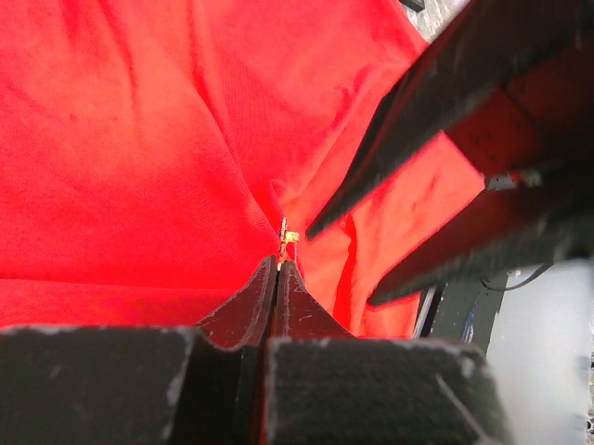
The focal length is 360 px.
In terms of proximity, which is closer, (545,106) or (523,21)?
(523,21)

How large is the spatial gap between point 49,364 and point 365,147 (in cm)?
14.6

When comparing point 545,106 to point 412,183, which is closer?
point 545,106

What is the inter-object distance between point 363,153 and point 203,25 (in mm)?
181

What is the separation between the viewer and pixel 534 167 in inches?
5.21

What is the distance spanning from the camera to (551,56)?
8.9 centimetres

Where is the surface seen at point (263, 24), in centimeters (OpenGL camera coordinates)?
(-2.7, 16.7, -30.1)

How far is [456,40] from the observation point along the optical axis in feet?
0.31

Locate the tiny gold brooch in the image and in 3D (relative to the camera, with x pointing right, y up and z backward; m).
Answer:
[288, 236], at (-0.003, -0.005, -0.160)

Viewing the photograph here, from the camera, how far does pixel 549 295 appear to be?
62.1 centimetres

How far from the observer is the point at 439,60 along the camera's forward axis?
0.10m

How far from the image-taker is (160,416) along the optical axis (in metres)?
0.03

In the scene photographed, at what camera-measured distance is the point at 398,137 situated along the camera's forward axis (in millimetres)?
117

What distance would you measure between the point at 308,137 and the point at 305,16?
12.1 centimetres

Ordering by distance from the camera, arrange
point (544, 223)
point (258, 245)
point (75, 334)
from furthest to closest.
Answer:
point (258, 245)
point (544, 223)
point (75, 334)

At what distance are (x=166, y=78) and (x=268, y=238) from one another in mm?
128

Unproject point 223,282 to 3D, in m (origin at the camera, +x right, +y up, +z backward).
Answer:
(-0.049, -0.039, -0.247)

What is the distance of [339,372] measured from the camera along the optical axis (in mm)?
32
